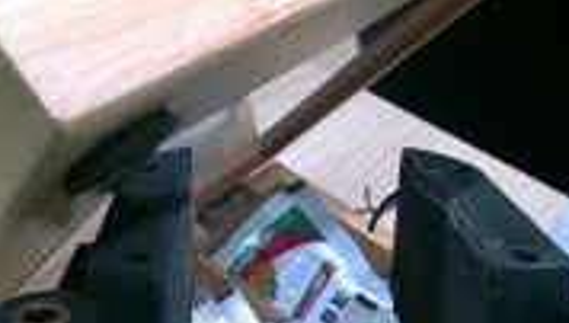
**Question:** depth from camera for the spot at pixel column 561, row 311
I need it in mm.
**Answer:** ~76 mm

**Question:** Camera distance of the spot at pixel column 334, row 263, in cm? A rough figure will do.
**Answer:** ~31 cm

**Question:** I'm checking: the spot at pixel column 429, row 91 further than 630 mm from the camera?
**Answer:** Yes

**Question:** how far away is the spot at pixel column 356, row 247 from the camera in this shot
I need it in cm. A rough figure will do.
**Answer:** ~33 cm

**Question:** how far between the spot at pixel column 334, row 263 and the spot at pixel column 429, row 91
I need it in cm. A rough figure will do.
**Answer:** ~62 cm

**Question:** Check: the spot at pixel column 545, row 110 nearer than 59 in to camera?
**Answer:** Yes

